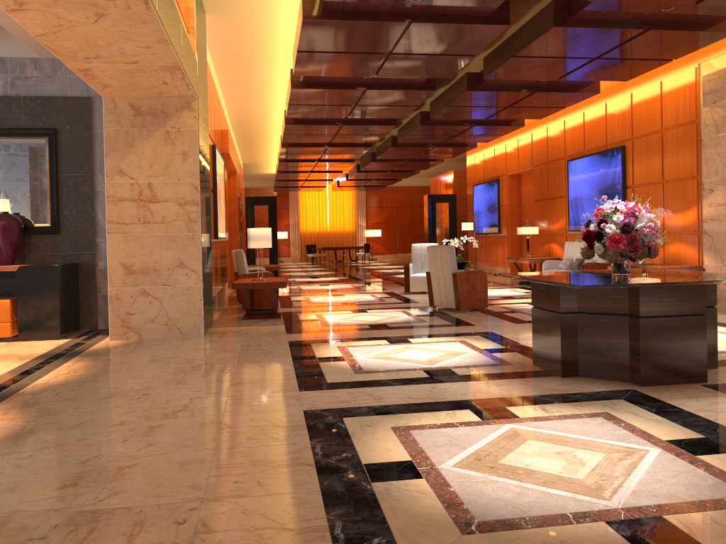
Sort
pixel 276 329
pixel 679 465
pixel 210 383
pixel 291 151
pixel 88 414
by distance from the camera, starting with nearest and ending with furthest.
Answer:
pixel 679 465, pixel 88 414, pixel 210 383, pixel 276 329, pixel 291 151

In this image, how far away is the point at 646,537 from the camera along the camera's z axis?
2.25 m

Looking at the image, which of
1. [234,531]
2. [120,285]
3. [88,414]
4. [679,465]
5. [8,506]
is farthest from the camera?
[120,285]

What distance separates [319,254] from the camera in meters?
26.9

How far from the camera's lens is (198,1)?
297 inches

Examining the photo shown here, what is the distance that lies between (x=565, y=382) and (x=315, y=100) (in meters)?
6.60

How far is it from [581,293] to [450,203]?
16203mm

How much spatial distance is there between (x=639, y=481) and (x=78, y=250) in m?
7.20

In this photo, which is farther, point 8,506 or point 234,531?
point 8,506

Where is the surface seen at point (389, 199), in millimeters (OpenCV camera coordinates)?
(1366, -2443, 32285)

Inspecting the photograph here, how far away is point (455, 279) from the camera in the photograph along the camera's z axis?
886 cm

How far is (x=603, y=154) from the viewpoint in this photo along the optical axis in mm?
11360

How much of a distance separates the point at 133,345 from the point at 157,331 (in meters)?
0.44

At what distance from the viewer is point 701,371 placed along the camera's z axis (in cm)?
450

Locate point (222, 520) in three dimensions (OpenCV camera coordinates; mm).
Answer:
(-549, 1071, 2453)

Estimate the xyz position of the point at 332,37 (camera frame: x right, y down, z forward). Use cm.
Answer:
(-33, -227, 681)

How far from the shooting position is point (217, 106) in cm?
1133

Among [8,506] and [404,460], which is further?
[404,460]

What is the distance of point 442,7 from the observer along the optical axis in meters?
6.26

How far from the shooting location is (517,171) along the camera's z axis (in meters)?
15.4

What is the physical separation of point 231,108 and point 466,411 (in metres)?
12.1

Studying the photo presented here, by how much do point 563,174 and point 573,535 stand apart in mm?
11530
